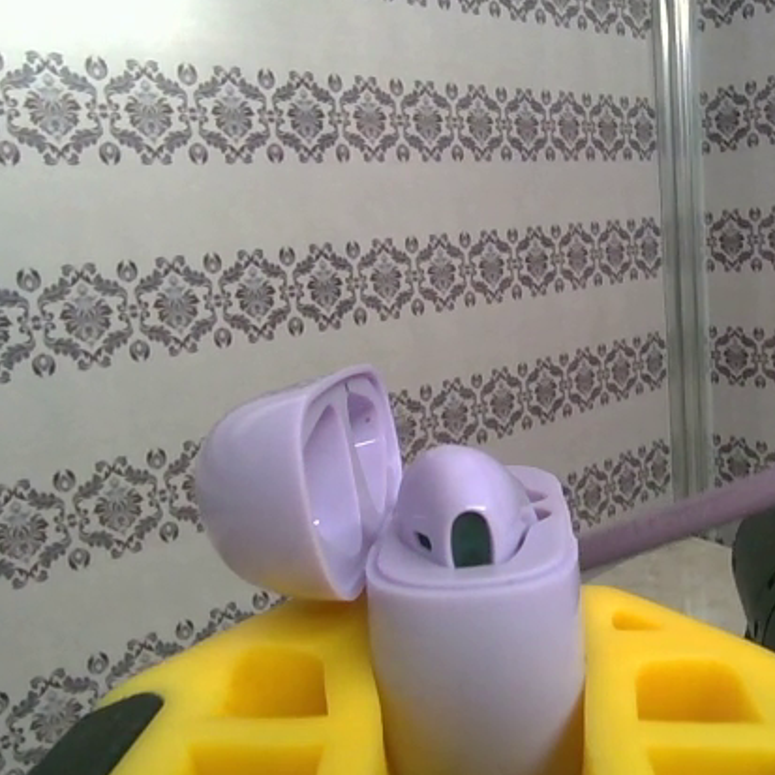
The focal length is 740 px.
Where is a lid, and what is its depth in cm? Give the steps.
Location: (297, 471)
Endpoints: (274, 393), (341, 600)
Span in the image = √((341 − 274)² + (600 − 393)²) = 218 px
Actual span ≈ 2.1 cm
Distance = focal length × actual span ÷ span in the image = 740 × 2.1 ÷ 218 = 7.1 cm
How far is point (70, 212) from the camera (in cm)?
48.3
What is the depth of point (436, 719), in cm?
6.3
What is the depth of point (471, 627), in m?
0.061
